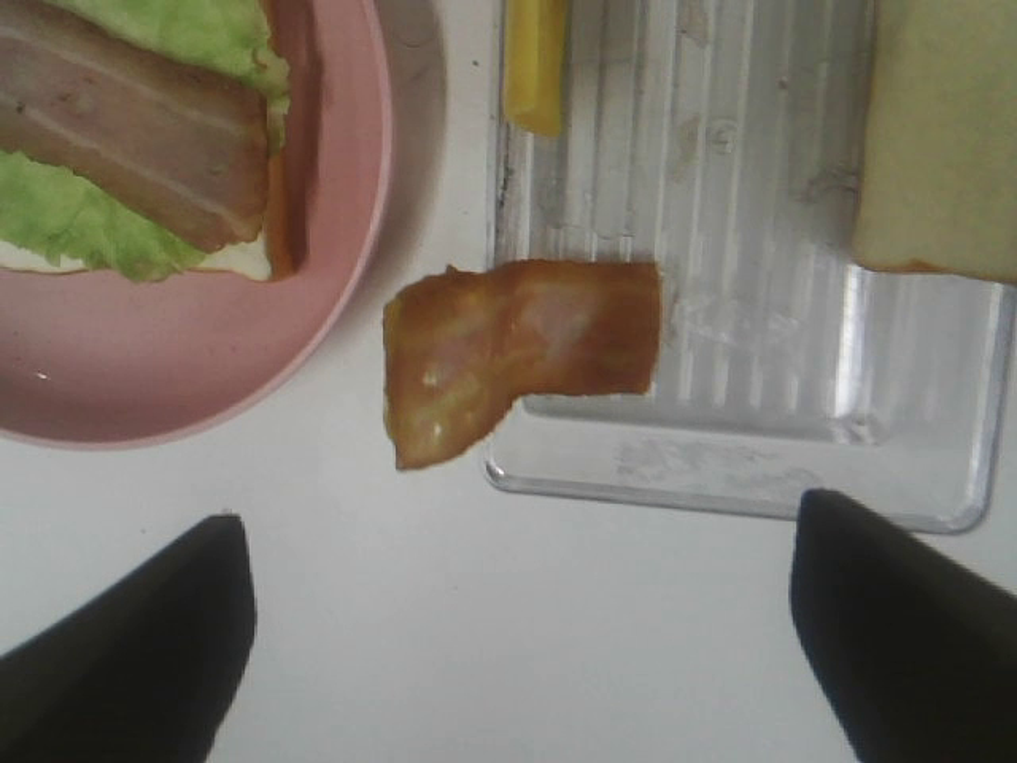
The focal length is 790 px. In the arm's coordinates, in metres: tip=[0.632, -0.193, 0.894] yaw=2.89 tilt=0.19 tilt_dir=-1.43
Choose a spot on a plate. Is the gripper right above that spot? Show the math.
Plate: at (115, 361)
Going straight down, the gripper lands at: (529, 381)
Offset right in the picture: about -0.137 m
Offset up in the picture: about 0.000 m
Picture right, in the arm's axes = (cos(yaw), sin(yaw)) = (cos(2.89), sin(2.89)) = (-0.969, 0.249)
Picture up, in the arm's axes = (-sin(yaw), cos(yaw)) = (-0.249, -0.969)
Move = offset right * picture right + offset up * picture up = -0.137 * (-0.969, 0.249) + 0.000 * (-0.249, -0.969) = (0.133, -0.034) m
Target = tip + move = (0.632, -0.193) + (0.133, -0.034) = (0.765, -0.227) m
Length of the move = sqrt(0.133^2 + (-0.034)^2) = 0.137 m
Lined up (within 0.02 m)? 0.137 >= 0.02, so no
